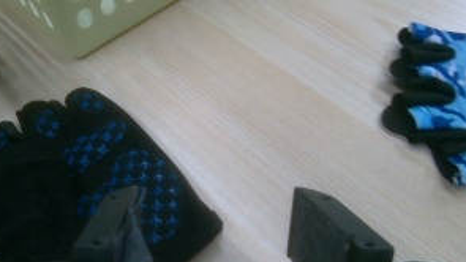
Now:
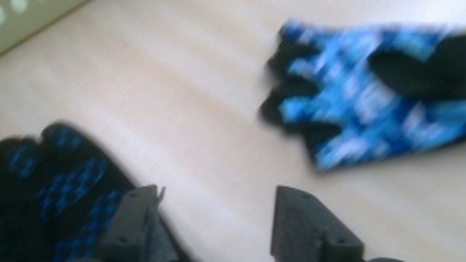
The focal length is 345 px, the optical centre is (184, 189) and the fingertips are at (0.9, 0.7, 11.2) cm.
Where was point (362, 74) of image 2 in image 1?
out of view
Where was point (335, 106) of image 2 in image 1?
out of view
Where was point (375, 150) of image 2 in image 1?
out of view
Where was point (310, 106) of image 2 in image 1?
[443, 115]
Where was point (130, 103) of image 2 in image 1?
[239, 101]
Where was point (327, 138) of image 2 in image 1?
[465, 149]
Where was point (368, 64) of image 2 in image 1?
out of view
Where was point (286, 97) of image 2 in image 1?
[413, 103]
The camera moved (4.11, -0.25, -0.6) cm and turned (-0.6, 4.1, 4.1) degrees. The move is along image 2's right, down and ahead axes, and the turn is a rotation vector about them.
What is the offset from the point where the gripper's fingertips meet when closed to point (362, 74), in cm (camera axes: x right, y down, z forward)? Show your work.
In image 1: out of view, so can't triangulate
Depth by eye: about 17.4 cm
Right of the camera = (x - centre x) * depth / focal length = (362 - 184) * 17.4 / 345 = 9.0 cm
Down from the camera = (y - centre y) * depth / focal length = (74 - 189) * 17.4 / 345 = -5.8 cm
Offset = (right, down, depth) - fingertips = (9.0, -5.8, 17.4) - (0.9, 0.7, 11.2) = (8.1, -6.5, 6.2) cm
Between the fingers? no
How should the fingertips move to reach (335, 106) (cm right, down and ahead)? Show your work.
In image 1: out of view, so can't triangulate
Depth by eye: about 16.7 cm
Right of the camera = (x - centre x) * depth / focal length = (335 - 184) * 16.7 / 345 = 7.3 cm
Down from the camera = (y - centre y) * depth / focal length = (106 - 189) * 16.7 / 345 = -4.0 cm
Offset = (right, down, depth) - fingertips = (7.3, -4.0, 16.7) - (0.9, 0.7, 11.2) = (6.4, -4.7, 5.5) cm
Between the fingers? no
